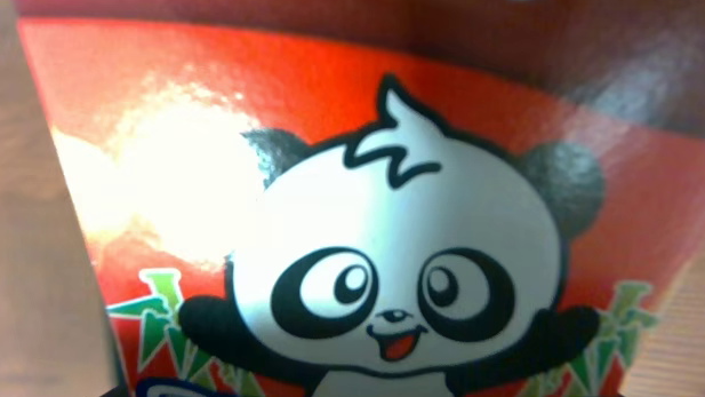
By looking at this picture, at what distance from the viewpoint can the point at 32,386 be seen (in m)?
0.372

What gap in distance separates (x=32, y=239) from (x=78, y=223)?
63 millimetres

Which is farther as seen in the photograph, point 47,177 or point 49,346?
point 49,346

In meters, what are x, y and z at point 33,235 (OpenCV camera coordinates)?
(-0.304, 0.035, 0.351)

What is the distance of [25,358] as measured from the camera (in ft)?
1.217

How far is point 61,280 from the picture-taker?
346 millimetres

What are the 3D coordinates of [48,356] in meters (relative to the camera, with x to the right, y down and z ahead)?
(-0.298, 0.155, 0.361)

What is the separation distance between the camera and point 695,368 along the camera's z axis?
211 mm

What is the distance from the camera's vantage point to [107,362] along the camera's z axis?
1.114 feet

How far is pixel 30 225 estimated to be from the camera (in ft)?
1.150

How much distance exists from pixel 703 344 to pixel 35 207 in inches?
20.51

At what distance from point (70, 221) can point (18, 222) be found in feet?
0.219

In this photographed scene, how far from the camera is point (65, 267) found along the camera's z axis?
13.49 inches

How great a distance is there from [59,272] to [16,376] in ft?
0.442

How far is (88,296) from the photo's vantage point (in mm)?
338

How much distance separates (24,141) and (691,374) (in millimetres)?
540

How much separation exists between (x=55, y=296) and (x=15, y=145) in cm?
14.7

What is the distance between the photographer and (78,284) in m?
0.341

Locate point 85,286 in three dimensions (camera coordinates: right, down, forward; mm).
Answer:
(-246, 81, 339)
